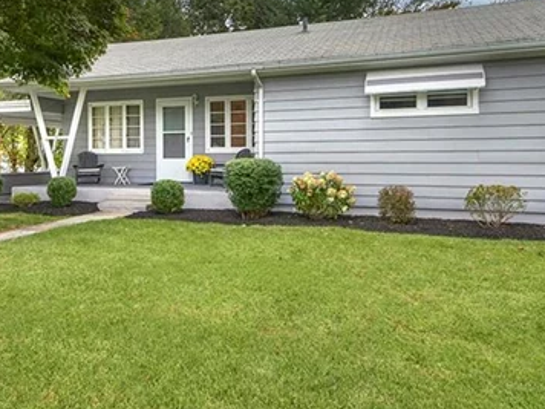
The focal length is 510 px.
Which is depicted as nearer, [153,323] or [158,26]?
[153,323]

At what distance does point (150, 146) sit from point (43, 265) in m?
6.64

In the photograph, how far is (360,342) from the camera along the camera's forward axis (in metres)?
3.63

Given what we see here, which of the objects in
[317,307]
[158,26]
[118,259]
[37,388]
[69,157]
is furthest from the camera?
[158,26]

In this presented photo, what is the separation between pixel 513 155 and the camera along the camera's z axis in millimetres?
8252

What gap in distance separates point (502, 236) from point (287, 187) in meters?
3.62

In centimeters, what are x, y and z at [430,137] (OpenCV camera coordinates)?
(258, -114, 859)

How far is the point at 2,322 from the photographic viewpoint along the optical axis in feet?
12.4

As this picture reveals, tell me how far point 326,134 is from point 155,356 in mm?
6449

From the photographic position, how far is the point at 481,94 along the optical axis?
324 inches

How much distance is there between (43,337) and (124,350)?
2.07 ft

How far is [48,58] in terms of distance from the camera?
7.67 meters

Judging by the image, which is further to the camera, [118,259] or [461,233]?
[461,233]

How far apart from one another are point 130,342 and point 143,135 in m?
8.88

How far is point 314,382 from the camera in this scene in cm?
305

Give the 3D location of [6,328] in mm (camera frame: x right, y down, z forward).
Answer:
(-1911, 878, 3671)

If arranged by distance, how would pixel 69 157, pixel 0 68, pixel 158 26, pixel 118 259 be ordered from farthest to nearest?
pixel 158 26, pixel 69 157, pixel 0 68, pixel 118 259

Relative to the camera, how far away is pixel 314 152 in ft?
30.4

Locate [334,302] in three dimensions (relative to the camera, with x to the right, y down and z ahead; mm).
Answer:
(504, 796, 4475)

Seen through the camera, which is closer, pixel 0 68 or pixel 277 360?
pixel 277 360

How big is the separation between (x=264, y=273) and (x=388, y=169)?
4.32m

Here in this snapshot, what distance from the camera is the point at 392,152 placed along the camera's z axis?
8.83 m

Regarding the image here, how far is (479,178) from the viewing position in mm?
8464
